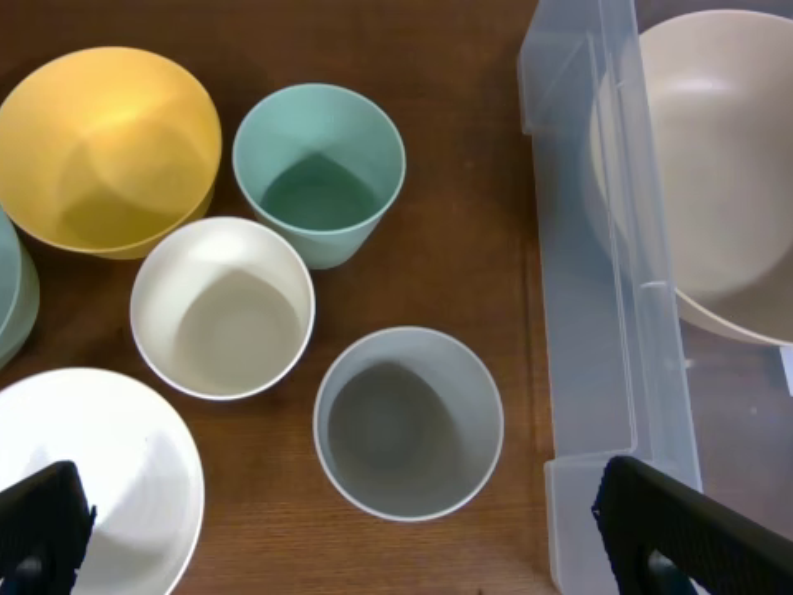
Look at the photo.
the yellow bowl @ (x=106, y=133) vertical offset from gripper line, end-effector frame ... 0.8 in up
the white plate @ (x=80, y=414) lateral side vs the fingertips ... left
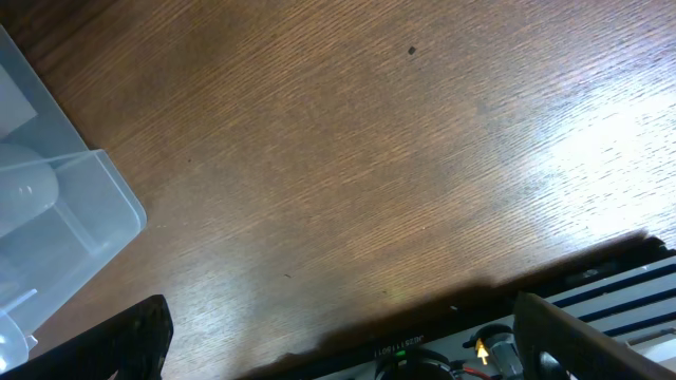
the container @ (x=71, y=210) lateral side vs the fingertips ... left
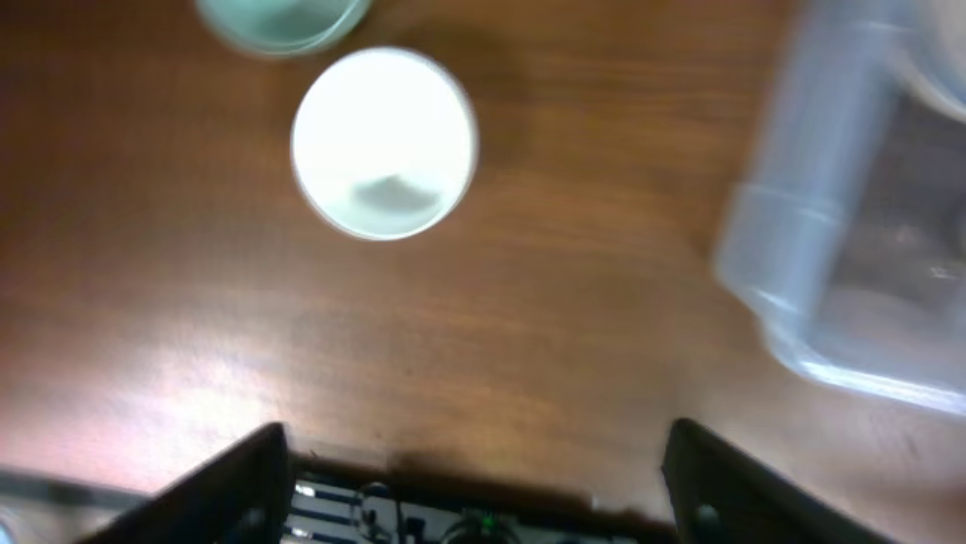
the green bowl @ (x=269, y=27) lateral side vs the fingertips ... left
